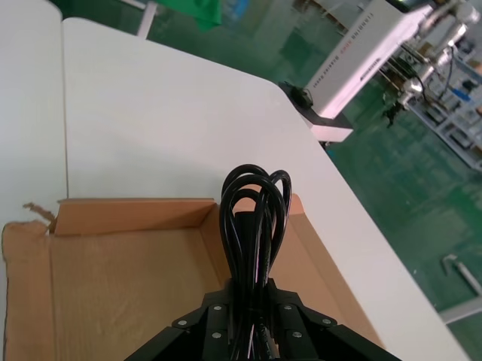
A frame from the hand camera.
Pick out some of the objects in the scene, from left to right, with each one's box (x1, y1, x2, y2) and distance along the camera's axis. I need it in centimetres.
- brown cardboard box: [2, 196, 381, 361], 29.5 cm
- white robot base cabinet: [282, 0, 480, 141], 168.2 cm
- gray metal shelf: [408, 105, 482, 171], 398.9 cm

